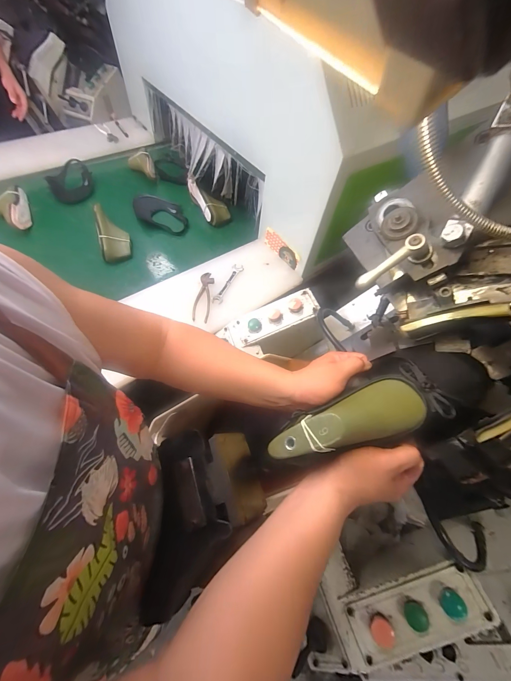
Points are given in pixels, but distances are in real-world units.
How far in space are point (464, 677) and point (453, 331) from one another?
0.728 m

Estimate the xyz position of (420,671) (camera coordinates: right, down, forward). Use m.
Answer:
(0.344, 0.687, 0.606)

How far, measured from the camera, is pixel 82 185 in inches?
43.16

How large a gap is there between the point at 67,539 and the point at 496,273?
46.6cm

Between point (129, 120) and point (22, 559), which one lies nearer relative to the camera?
point (22, 559)

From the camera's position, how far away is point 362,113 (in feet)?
1.747

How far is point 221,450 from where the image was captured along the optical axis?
39.4 cm

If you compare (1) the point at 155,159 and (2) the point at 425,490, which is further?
(1) the point at 155,159

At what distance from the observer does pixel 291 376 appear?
378mm

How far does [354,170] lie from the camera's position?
0.656m

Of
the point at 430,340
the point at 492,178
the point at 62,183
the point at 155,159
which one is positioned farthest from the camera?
the point at 155,159

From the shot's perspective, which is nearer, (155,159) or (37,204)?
(37,204)

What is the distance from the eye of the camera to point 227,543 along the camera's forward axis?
35.8 cm

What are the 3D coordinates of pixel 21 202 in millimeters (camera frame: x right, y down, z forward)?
(-886, -531, 962)

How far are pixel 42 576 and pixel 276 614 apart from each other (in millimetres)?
195

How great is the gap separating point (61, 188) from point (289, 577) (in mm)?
1452

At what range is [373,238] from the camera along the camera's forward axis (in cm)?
34.6

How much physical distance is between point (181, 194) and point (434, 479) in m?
1.252

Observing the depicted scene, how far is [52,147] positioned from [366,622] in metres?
1.858

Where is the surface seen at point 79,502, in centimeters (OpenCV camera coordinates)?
(-13.9, 12.5, 21.3)

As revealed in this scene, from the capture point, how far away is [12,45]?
1.104 meters

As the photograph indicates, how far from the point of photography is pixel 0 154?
1085mm

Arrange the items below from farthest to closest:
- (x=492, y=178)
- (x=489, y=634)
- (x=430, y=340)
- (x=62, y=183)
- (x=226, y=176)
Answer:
(x=62, y=183)
(x=226, y=176)
(x=489, y=634)
(x=430, y=340)
(x=492, y=178)
